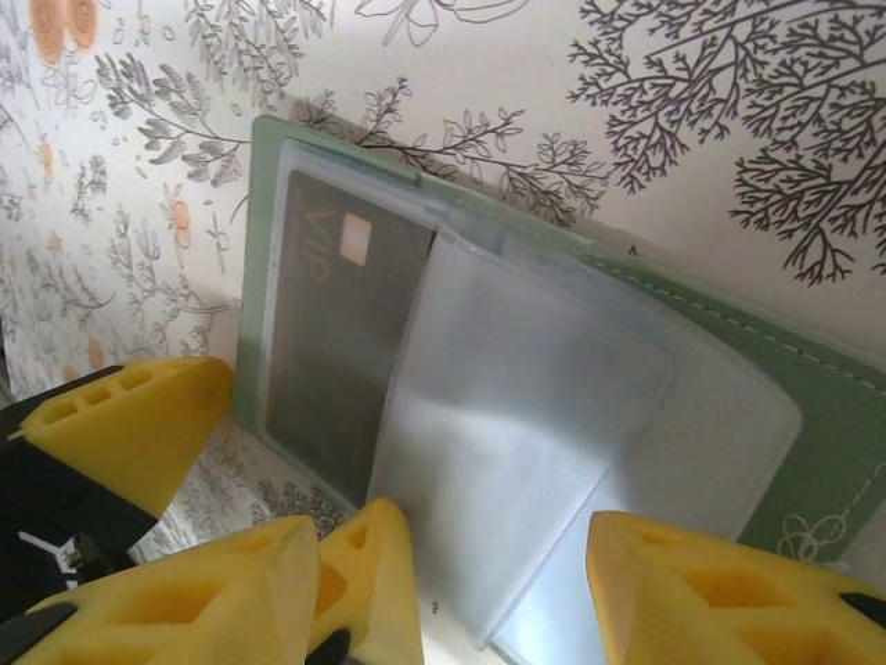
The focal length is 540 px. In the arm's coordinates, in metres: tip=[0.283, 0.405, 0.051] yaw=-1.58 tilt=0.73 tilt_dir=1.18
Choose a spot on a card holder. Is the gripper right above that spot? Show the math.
Card holder: at (831, 416)
Where the gripper would land: (535, 481)
Error right in the picture ≈ 0.049 m
Error up in the picture ≈ 0.023 m
Picture right, in the arm's axes = (cos(yaw), sin(yaw)) = (cos(-1.58), sin(-1.58)) = (-0.009, -1.000)
Picture up, in the arm's axes = (-sin(yaw), cos(yaw)) = (1.000, -0.009)
Move = error right × picture right + error up × picture up = 0.049 × (-0.009, -1.000) + 0.023 × (1.000, -0.009) = (0.023, -0.049) m
Target = tip + move = (0.283, 0.405) + (0.023, -0.049) = (0.306, 0.356) m
Distance to move = √(0.023² + (-0.049)²) = 0.054 m
Lined up (within 0.02 m)? 0.054 ≥ 0.02, so no
